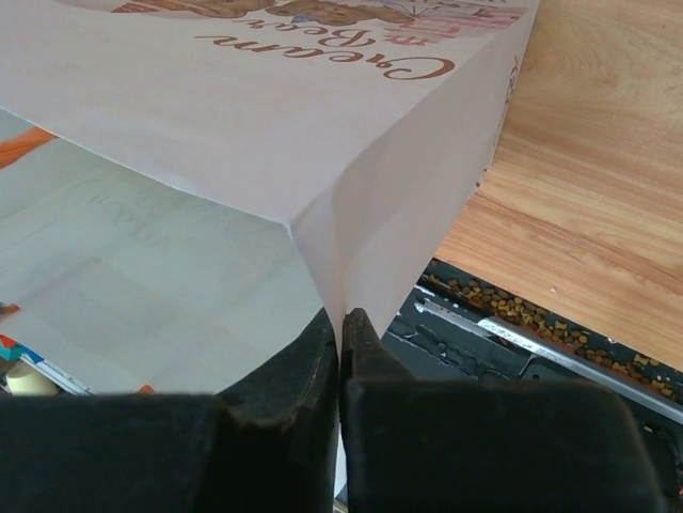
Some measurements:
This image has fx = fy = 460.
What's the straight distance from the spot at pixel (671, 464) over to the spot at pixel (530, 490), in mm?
401 mm
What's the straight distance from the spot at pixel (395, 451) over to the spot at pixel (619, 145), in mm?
320 mm
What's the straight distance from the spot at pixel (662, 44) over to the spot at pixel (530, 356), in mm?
250 mm
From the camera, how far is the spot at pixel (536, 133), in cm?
30.6 cm
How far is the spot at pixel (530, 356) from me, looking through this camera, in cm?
38.8 cm
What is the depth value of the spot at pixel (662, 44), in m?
0.252 m
